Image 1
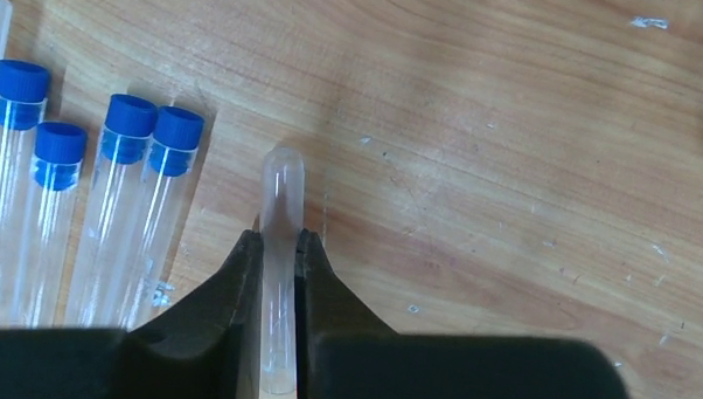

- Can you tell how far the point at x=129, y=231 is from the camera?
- 147mm
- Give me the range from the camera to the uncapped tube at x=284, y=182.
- 145mm
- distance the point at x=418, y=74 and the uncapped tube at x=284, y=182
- 48mm
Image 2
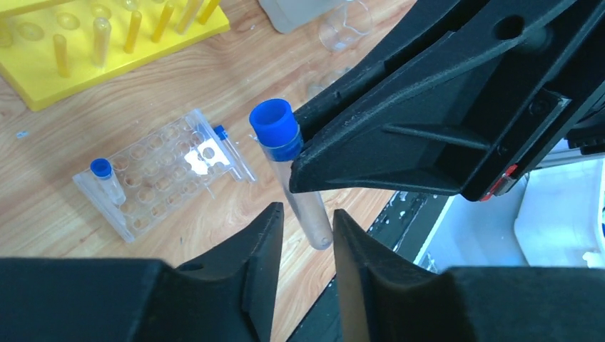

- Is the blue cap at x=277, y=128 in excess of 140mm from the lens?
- No
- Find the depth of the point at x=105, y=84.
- 314mm
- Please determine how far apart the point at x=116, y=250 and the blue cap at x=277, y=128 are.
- 292mm
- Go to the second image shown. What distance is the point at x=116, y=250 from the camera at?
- 301mm
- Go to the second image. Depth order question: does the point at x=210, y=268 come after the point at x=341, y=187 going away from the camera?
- No
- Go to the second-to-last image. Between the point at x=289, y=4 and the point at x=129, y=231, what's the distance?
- 82mm
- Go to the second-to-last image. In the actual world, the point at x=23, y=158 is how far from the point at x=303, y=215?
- 83mm
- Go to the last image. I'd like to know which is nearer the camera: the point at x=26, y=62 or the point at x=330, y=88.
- The point at x=330, y=88
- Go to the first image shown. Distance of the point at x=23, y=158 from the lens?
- 136mm
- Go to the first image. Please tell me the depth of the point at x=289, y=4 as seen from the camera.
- 131mm
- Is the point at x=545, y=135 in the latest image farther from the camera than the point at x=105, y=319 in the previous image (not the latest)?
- No
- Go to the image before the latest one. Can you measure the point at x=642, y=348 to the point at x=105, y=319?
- 172mm
